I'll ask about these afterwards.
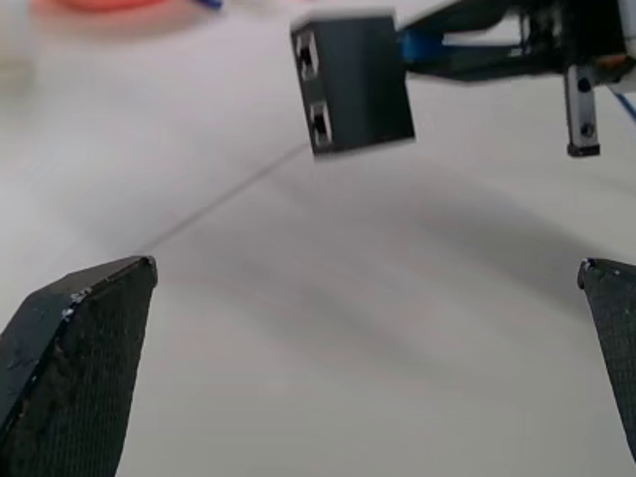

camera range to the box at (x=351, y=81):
0.262 meters.
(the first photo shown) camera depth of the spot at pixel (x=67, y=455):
0.067 meters.
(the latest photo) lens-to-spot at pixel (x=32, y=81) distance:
0.394 meters.
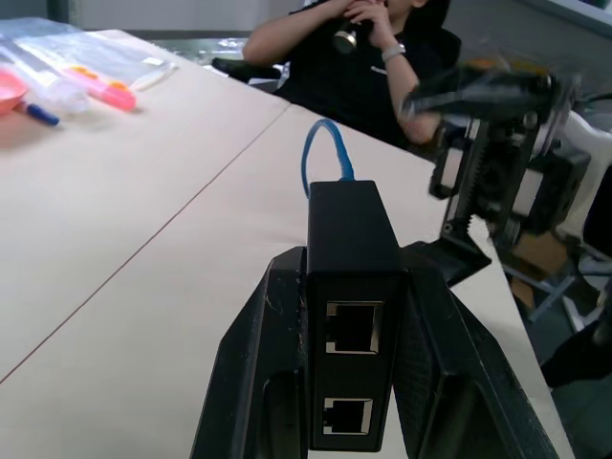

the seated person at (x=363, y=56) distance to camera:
0.978 meters.
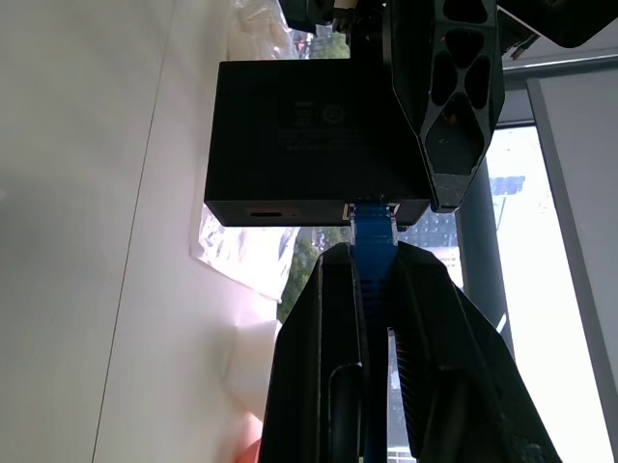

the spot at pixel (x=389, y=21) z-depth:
0.099 meters.
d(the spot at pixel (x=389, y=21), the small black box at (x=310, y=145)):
0.038 meters.
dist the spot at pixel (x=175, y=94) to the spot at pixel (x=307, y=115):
0.302 meters.
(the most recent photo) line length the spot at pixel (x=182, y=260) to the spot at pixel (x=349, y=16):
0.294 meters.
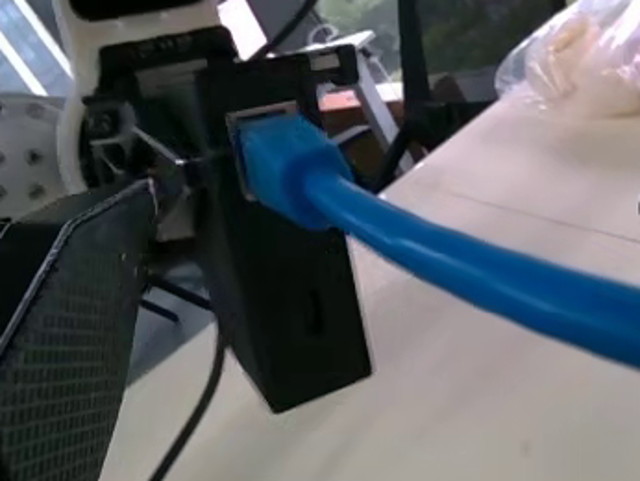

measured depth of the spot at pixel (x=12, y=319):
0.066 meters.
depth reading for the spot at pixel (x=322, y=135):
0.112 meters.
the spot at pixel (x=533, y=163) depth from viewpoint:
0.544 meters.
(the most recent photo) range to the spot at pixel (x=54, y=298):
0.072 meters.
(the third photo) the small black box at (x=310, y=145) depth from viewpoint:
0.104 meters.
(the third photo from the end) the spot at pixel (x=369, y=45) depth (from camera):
0.969 meters.
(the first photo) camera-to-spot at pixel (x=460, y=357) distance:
0.288 meters.
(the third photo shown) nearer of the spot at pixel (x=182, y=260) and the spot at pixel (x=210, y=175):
The spot at pixel (x=210, y=175).
